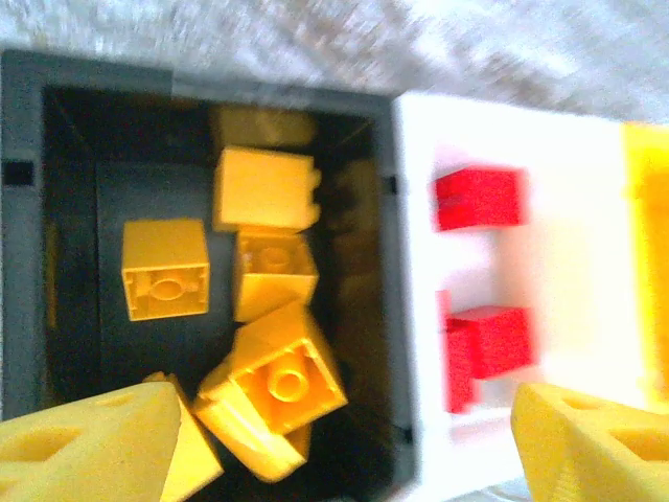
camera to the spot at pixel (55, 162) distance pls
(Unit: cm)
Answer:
About 12.1cm
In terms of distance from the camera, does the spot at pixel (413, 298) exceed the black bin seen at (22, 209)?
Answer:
Yes
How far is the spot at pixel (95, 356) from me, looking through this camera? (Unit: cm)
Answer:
About 17.0cm
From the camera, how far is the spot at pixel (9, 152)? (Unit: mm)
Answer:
About 106mm
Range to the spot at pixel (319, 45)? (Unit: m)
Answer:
About 0.227m
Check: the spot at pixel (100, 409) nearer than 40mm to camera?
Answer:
No
